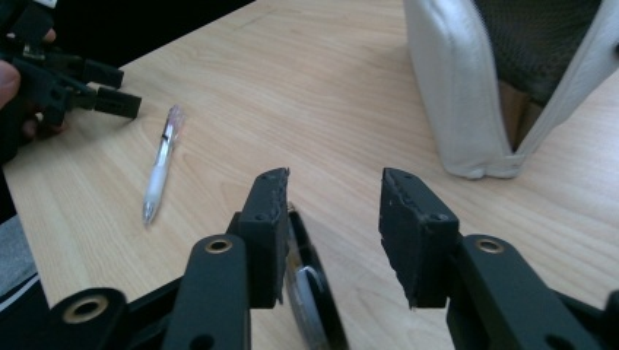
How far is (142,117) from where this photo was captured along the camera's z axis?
33.2 centimetres

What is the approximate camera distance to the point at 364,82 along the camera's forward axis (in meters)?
0.30

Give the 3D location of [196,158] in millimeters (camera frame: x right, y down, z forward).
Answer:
(-94, -14, 266)

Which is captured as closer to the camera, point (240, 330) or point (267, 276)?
point (240, 330)

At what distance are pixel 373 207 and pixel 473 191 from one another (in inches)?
2.43

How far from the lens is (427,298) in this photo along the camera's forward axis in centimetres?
7.7

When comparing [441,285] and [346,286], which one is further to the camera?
[346,286]

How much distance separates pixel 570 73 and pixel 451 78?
0.05m

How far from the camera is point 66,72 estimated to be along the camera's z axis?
33.2 cm

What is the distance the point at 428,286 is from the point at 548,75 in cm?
14.4

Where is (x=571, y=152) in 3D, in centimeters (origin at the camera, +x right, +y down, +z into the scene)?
(16.7, -1.4, 20.1)

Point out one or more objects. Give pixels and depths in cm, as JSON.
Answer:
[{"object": "pencil case", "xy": [460, 88], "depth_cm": 15.7}, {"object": "pen", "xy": [161, 165], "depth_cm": 25.6}]

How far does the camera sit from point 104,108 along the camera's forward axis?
0.30m

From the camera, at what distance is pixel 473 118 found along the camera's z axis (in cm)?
16.8

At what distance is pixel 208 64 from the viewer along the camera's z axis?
15.48 inches

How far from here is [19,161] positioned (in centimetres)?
31.8

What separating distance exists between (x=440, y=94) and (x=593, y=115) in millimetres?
130

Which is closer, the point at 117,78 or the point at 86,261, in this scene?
the point at 86,261
